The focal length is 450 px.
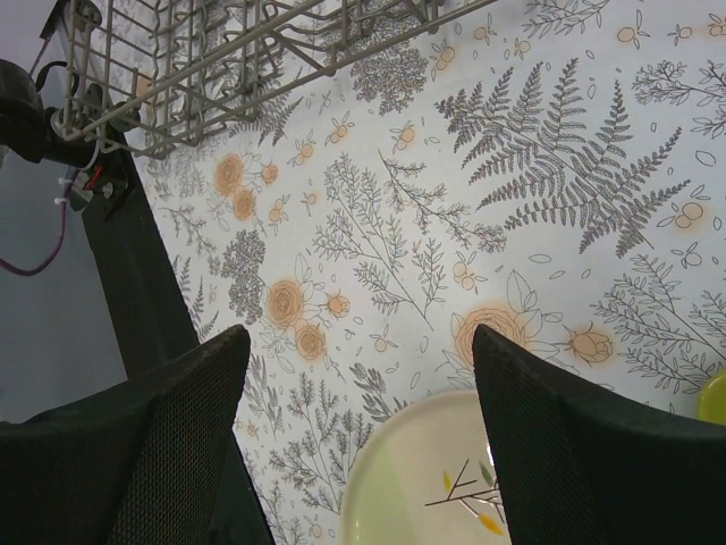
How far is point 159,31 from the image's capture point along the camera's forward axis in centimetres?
50.6

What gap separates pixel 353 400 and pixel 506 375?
222mm

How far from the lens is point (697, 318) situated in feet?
0.70

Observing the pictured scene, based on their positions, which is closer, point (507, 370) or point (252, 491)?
point (507, 370)

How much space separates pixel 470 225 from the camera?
0.28m

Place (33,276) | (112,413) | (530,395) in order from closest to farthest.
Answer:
(112,413)
(530,395)
(33,276)

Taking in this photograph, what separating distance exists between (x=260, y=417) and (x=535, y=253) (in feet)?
0.83

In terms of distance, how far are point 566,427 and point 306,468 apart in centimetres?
29.5

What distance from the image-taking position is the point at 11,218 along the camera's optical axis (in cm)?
72.3

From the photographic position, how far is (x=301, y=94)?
37.9cm

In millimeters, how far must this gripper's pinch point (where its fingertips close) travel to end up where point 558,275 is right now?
154

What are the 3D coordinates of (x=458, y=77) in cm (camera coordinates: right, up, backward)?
(6.4, 13.4, -29.9)

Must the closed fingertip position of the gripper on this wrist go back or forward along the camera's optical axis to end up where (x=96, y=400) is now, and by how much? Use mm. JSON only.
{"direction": "back", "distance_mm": 64}

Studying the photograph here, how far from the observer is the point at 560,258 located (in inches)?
9.93

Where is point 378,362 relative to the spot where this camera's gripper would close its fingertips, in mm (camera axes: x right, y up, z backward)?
(12, -40, -163)

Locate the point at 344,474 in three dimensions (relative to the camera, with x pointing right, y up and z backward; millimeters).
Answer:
(-14, -141, -318)

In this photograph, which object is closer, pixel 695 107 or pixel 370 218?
pixel 695 107

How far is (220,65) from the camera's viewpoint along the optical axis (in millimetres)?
442

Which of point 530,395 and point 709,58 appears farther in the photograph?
point 709,58

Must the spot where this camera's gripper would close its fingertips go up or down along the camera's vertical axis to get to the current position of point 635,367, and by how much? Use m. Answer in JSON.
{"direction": "down", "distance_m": 0.027}

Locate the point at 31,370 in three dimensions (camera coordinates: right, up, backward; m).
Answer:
(-0.474, -0.133, -0.628)

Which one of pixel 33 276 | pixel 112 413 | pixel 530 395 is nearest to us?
pixel 112 413

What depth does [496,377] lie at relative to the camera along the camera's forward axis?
4.77 inches

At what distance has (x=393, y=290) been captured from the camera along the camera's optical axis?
311 millimetres

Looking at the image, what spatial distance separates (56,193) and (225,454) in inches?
26.45

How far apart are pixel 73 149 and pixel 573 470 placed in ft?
2.01

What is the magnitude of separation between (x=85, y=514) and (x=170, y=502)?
28 mm
